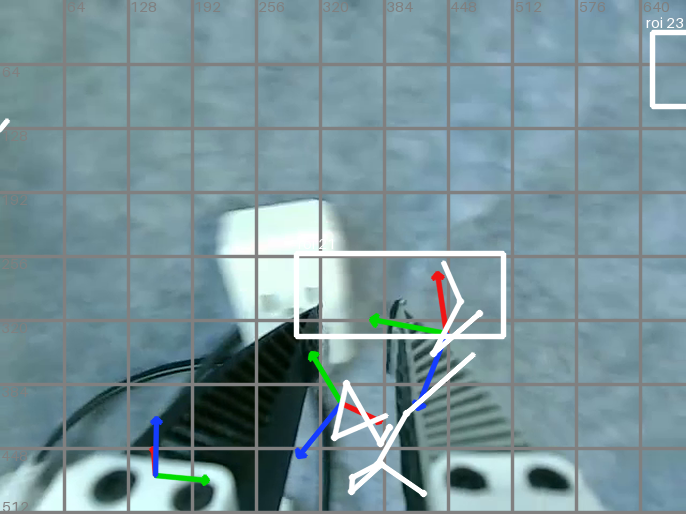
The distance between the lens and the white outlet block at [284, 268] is 14 cm.
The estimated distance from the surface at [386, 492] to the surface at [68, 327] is 14 cm.
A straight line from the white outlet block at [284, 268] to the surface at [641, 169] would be 10 cm long.
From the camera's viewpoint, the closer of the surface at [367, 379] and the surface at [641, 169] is the surface at [641, 169].
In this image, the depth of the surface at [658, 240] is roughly 14 cm.
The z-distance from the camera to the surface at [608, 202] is 14 cm.
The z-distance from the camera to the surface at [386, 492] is 20 cm.
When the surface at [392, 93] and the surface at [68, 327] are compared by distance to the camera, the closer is the surface at [392, 93].
